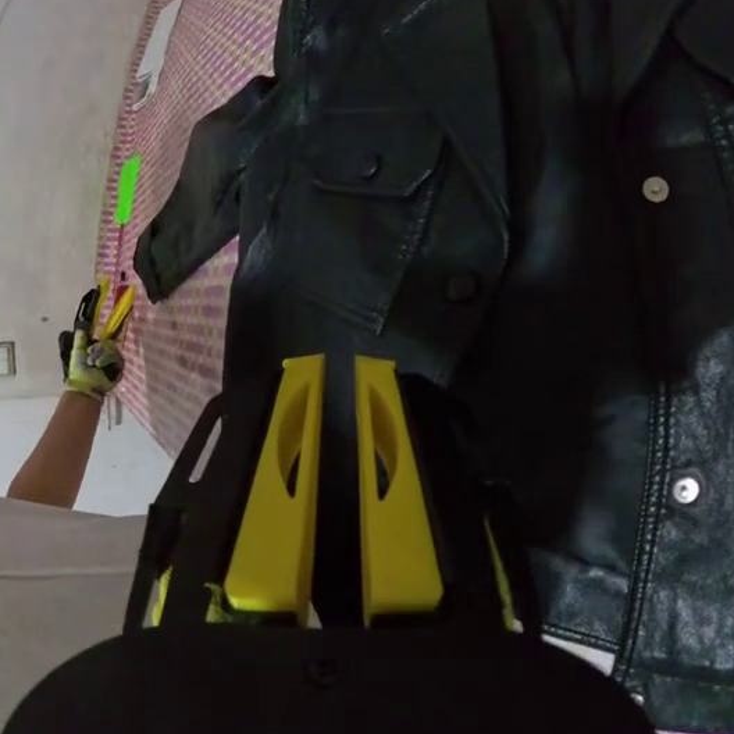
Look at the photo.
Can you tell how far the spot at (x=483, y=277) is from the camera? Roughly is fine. approximately 18 centimeters
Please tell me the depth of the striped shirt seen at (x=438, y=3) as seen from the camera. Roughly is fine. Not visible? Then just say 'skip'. skip
